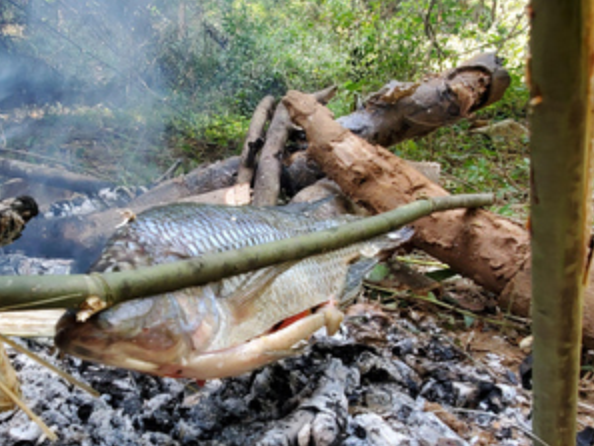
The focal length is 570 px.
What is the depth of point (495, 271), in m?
0.674
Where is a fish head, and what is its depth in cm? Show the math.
Location: (145, 333)
Edges: (57, 345), (221, 323)
Size in pixels = sqrt((221 - 57)^2 + (345 - 323)^2) = 165 px
Actual size: about 10.3 cm
Depth = focal length * actual size / size in pixels = 570 * 10.3 / 165 = 35.6 cm
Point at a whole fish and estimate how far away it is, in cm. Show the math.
Location: (225, 305)
Edges: (57, 333), (409, 237)
Size in pixels = sqrt((409 - 57)^2 + (333 - 237)^2) = 365 px
Actual size: about 26.5 cm
Depth = focal length * actual size / size in pixels = 570 * 26.5 / 365 = 41.4 cm
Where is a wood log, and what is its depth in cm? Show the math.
Location: (303, 167)
Edges: (23, 243), (507, 75)
Size in pixels = sqrt((507 - 23)^2 + (243 - 75)^2) = 512 px
Actual size: about 85.5 cm
Depth = focal length * actual size / size in pixels = 570 * 85.5 / 512 = 95.2 cm
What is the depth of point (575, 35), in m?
0.253
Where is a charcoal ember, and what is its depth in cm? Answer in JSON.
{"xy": [309, 425], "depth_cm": 45.8}
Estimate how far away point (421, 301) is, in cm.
78.5
